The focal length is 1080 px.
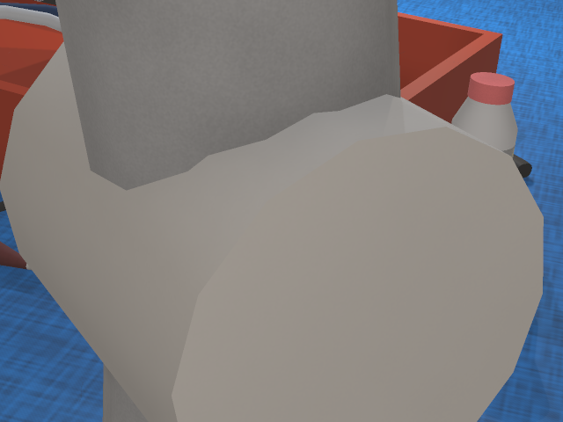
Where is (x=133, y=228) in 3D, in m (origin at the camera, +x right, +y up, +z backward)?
(-0.034, -0.004, -0.245)

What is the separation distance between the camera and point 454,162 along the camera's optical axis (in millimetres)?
243

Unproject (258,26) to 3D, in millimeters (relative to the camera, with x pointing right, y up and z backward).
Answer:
(-5, 38, -224)

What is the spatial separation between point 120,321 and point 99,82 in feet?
0.179

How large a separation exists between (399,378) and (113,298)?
72 mm

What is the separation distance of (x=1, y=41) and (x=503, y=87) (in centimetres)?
54.8

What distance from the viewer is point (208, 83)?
0.231 meters

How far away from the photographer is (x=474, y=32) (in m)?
0.962

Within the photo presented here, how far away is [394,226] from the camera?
0.794ft

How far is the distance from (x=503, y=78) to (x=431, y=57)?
26.3 centimetres

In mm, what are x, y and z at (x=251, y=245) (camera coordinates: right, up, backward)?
(-6, -7, -223)

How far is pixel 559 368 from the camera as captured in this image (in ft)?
1.982

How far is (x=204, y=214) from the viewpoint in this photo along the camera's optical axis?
23.1 cm

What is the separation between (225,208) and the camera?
8.95 inches

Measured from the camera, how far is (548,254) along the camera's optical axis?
735 millimetres

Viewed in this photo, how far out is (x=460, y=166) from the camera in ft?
0.804

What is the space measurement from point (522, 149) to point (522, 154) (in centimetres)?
1.3
